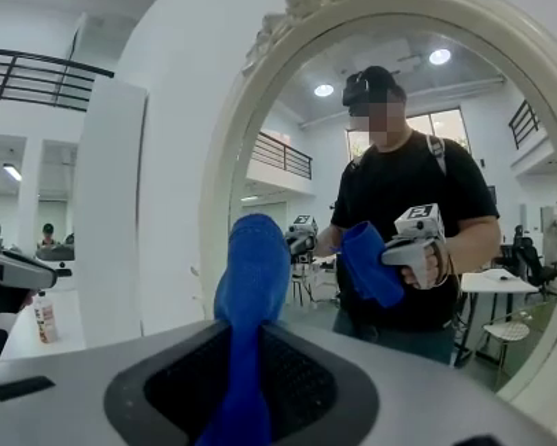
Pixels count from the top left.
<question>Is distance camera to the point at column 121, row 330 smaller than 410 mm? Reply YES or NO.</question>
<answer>NO</answer>
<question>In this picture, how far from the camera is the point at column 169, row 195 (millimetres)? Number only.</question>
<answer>568</answer>
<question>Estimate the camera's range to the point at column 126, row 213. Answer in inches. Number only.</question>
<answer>28.5</answer>
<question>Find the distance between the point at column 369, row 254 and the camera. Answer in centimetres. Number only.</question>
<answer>37.6</answer>
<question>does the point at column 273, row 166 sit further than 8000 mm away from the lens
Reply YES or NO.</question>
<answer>NO</answer>
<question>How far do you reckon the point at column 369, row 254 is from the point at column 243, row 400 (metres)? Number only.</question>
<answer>0.339</answer>
